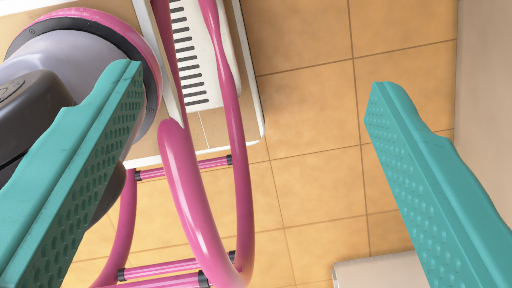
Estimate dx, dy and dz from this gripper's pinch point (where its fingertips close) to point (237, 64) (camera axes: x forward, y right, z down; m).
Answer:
(1.261, -0.057, -0.226)

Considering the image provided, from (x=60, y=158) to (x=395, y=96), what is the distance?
0.340ft

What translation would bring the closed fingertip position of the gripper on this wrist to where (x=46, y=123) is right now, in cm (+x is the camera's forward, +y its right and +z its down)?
(19.8, -16.5, 0.3)

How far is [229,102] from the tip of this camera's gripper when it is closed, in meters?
1.203

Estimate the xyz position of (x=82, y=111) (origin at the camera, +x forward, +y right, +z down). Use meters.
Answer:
(0.125, -0.047, -0.009)

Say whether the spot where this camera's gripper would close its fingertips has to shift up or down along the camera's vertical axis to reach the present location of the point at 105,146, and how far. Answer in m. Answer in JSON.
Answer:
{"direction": "down", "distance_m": 0.019}

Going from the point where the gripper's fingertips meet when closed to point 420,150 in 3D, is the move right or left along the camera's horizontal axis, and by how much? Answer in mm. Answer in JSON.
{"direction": "right", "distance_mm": 44}

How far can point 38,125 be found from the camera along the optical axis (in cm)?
36.0

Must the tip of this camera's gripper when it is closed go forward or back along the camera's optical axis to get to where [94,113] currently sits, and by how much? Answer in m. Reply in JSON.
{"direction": "back", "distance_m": 0.042}

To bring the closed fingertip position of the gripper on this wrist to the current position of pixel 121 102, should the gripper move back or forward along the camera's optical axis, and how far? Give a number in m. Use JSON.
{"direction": "back", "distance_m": 0.031}

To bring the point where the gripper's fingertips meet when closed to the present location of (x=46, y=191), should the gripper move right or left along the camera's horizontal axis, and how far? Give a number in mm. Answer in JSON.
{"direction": "left", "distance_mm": 44}

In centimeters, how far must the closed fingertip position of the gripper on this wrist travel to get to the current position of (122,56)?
37.9

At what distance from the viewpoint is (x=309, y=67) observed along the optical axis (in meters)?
1.642

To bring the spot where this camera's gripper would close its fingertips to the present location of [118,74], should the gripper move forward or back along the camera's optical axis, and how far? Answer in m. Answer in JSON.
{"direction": "back", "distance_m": 0.019}

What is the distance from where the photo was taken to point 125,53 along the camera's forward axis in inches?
20.58

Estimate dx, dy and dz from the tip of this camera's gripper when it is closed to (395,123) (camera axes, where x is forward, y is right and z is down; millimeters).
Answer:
(-29, 41, 13)

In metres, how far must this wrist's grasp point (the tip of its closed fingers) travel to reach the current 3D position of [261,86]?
1.520

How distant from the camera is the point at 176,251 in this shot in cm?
207.6

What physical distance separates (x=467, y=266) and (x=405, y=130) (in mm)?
52

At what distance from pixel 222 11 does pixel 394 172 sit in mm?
1199
